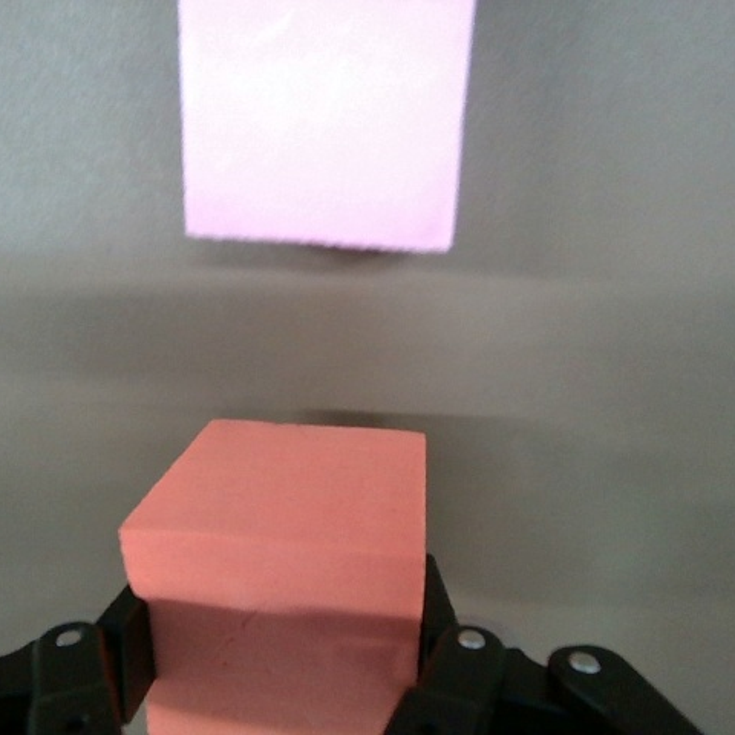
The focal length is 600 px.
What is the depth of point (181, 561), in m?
0.12
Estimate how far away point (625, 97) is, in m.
0.16
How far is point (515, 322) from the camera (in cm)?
19.1
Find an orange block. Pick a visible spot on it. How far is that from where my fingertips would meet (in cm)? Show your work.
Where the fingertips would meet: pixel (292, 598), depth ~ 16.4 cm
Orange block: pixel (274, 550), depth ~ 12.0 cm
Ahead = object depth - fingertip depth = 12.0 - 16.4 = -4.4 cm
Right of the fingertips ~ -0.1 cm
Down from the fingertips ~ -2.6 cm
Straight-line distance = sqrt(ahead**2 + right**2 + down**2) = sqrt((-4.4)**2 + (-0.1)**2 + (-2.6)**2) = 5.1 cm
